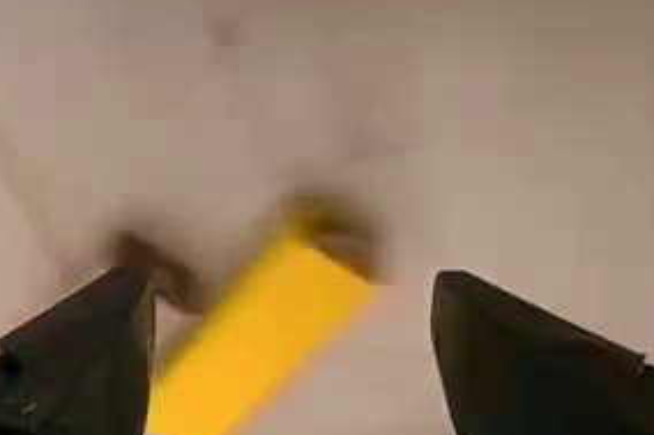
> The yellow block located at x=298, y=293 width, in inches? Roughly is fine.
~1in
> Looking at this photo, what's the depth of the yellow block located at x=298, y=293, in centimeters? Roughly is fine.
~16cm
